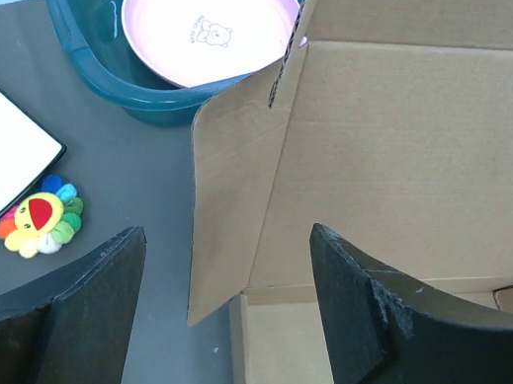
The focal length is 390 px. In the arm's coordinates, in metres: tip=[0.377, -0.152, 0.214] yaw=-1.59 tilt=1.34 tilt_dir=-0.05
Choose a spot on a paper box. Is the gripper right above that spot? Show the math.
Paper box: pixel (392, 140)
Going straight down, the gripper lands at: (197, 312)
Gap right in the picture ≈ 0.085 m
Gap up in the picture ≈ 0.059 m
Picture right, in the arm's axes = (cos(yaw), sin(yaw)) = (cos(-1.59), sin(-1.59)) = (-0.019, -1.000)
Picture up, in the arm's axes = (-sin(yaw), cos(yaw)) = (1.000, -0.019)
Move = gap right × picture right + gap up × picture up = 0.085 × (-0.019, -1.000) + 0.059 × (1.000, -0.019) = (0.057, -0.086) m
Target = tip + move = (0.377, -0.152) + (0.057, -0.086) = (0.434, -0.238) m
Distance to move = √(0.057² + (-0.086)²) = 0.103 m
Lined up (within 0.02 m)? 0.103 ≥ 0.02, so no
